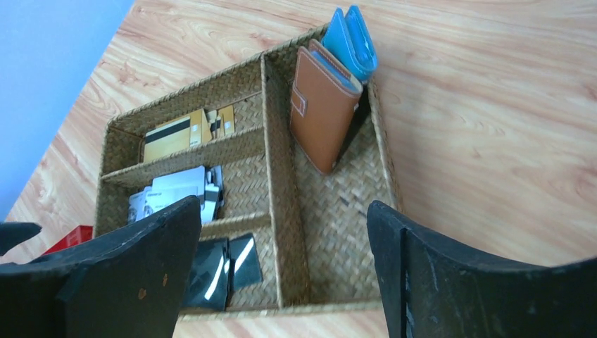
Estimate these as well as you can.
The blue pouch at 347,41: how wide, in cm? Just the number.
3
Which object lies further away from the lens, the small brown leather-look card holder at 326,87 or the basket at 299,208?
basket
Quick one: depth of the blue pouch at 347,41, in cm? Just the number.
24
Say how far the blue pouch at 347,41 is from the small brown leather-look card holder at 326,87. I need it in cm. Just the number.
4
